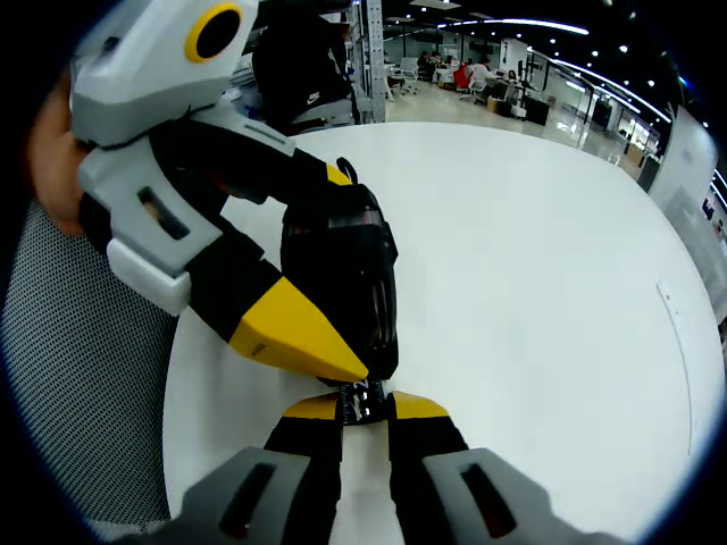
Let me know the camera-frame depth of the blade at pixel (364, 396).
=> Looks like 10.7 centimetres.
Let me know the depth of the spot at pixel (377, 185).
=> Looks like 24.7 centimetres.
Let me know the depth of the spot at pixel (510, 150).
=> Looks like 32.1 centimetres.
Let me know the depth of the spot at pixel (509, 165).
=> Looks like 28.3 centimetres.
